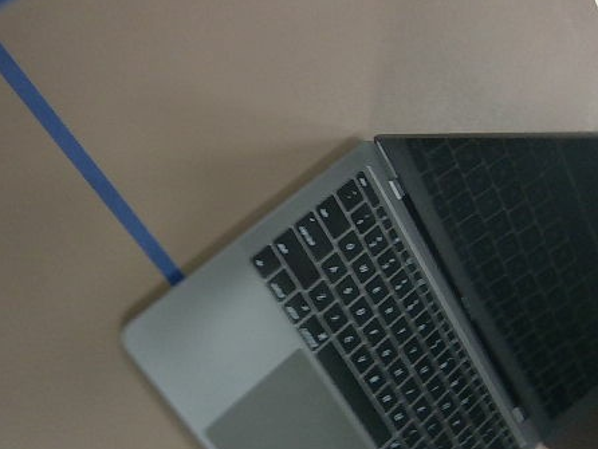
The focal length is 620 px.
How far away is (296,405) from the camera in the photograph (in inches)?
16.04

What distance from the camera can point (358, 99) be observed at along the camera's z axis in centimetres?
43.0

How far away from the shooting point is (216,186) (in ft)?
1.269

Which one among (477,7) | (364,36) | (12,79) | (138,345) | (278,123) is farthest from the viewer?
(477,7)

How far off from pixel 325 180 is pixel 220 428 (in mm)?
175

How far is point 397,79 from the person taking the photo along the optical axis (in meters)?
0.444

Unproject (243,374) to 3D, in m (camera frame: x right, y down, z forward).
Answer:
(-0.035, 0.096, 0.391)

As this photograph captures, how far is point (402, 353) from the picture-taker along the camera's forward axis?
436 millimetres

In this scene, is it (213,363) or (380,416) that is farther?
(380,416)

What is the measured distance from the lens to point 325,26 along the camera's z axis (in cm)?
41.8

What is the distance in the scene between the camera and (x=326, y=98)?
0.419 m

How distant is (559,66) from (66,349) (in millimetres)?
425

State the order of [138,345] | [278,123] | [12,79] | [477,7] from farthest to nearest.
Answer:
1. [477,7]
2. [278,123]
3. [138,345]
4. [12,79]

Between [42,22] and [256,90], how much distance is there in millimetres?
131

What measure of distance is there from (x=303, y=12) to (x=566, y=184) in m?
0.193

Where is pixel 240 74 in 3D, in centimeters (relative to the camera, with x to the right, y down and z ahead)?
(-3.7, -9.4, 39.3)

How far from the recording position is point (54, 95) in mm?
343

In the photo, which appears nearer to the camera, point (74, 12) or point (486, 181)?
point (74, 12)

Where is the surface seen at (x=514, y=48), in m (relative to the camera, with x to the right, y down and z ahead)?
(0.162, -0.133, 0.491)

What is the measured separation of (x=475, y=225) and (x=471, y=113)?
89 millimetres

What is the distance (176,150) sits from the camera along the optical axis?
0.375m

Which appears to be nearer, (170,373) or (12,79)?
(12,79)

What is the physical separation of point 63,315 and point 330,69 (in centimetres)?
23.1
